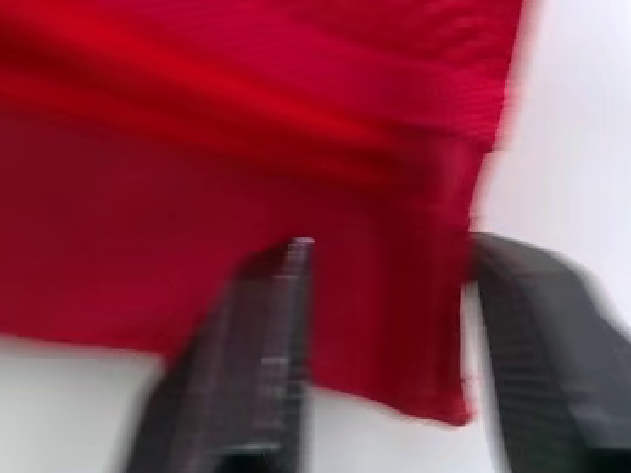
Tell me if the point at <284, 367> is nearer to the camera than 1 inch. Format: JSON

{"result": false}

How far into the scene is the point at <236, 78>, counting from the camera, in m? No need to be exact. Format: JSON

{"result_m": 0.09}

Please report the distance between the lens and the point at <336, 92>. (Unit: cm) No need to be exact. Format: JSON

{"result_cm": 9}

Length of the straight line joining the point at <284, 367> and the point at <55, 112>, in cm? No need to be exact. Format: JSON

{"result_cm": 5}

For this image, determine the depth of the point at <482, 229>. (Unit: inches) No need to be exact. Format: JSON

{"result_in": 4}

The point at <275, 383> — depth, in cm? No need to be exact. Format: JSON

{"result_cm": 6}

